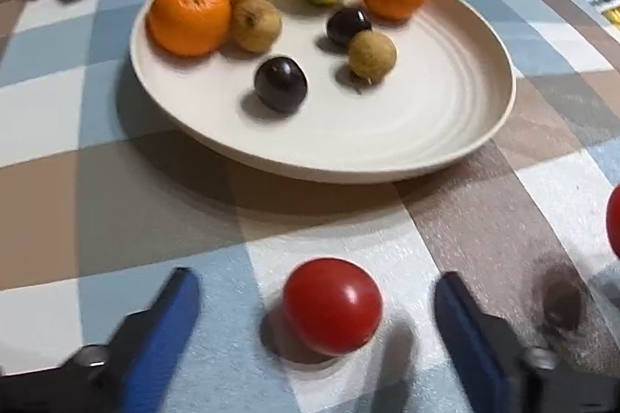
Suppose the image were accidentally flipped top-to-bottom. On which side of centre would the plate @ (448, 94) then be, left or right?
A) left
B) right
B)
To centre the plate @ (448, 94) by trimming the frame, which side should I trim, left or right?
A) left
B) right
A)
